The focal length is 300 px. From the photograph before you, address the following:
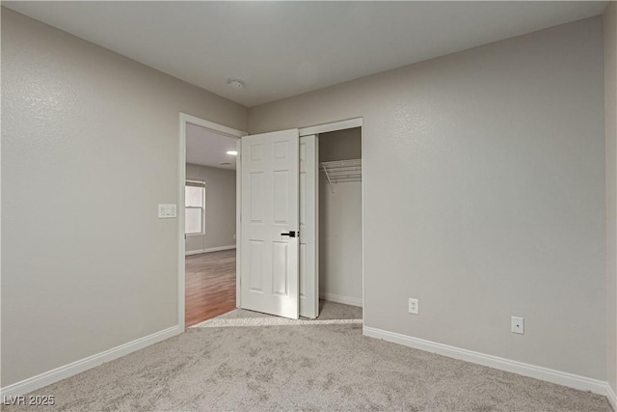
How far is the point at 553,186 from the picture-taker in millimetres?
2047

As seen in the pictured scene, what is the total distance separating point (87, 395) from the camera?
190cm

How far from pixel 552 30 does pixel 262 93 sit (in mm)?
2460

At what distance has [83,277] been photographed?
2.21m

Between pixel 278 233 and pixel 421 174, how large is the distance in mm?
1603

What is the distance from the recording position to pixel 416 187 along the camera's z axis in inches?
101

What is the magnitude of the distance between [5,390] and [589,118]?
13.2 feet

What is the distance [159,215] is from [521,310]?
297cm

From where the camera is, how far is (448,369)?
2.21m

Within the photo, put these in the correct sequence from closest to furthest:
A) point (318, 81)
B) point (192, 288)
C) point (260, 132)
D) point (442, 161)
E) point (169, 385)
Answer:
point (169, 385) < point (442, 161) < point (318, 81) < point (260, 132) < point (192, 288)

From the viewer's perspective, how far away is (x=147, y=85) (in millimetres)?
2637

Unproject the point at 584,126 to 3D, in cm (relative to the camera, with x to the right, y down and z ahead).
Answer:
(179, -51, 196)

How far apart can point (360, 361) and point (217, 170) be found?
7.56 meters

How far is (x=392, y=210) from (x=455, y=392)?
4.53 ft

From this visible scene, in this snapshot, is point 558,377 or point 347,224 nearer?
point 558,377

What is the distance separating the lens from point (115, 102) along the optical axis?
7.88 feet

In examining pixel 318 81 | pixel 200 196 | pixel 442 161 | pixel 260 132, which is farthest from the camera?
pixel 200 196

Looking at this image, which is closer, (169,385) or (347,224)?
(169,385)

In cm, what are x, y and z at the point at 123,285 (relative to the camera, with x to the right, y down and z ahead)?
(-149, 64, 244)

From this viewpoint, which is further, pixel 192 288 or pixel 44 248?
pixel 192 288

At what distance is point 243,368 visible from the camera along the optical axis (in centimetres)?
221

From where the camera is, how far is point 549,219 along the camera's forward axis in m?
2.06

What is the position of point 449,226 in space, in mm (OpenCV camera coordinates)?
(1128, 162, 2416)
